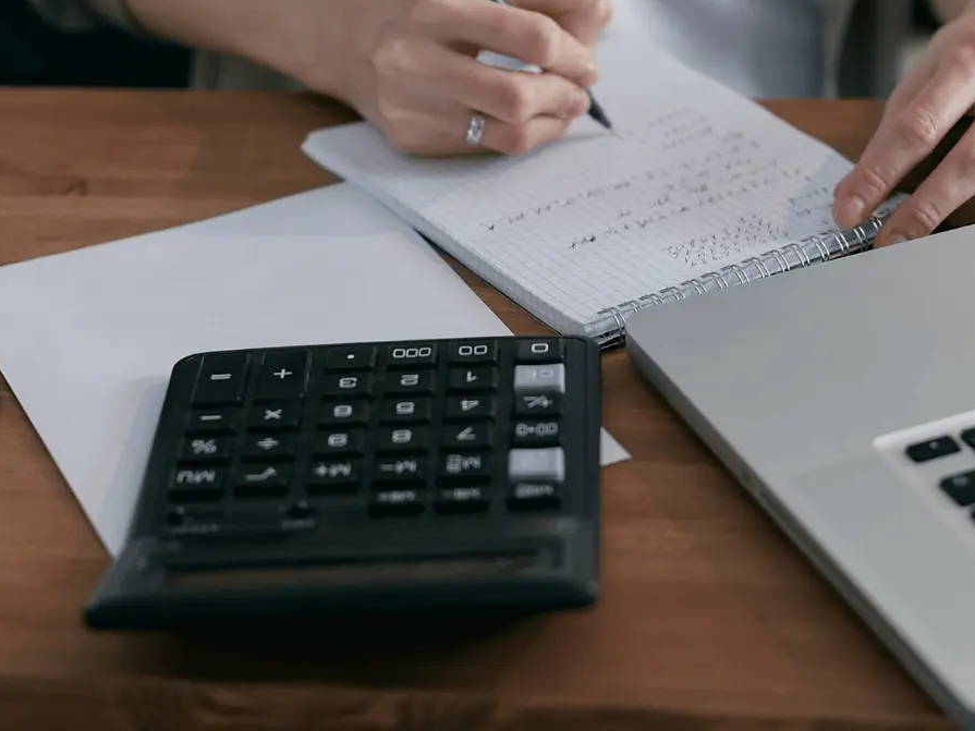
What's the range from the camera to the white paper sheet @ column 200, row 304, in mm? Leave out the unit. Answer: 684
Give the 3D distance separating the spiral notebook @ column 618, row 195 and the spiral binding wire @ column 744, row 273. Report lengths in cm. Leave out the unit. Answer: 8.9
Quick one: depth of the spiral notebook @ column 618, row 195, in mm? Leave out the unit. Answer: 753
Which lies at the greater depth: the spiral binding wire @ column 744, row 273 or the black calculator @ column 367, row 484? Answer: spiral binding wire
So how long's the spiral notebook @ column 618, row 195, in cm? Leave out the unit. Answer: 22.7
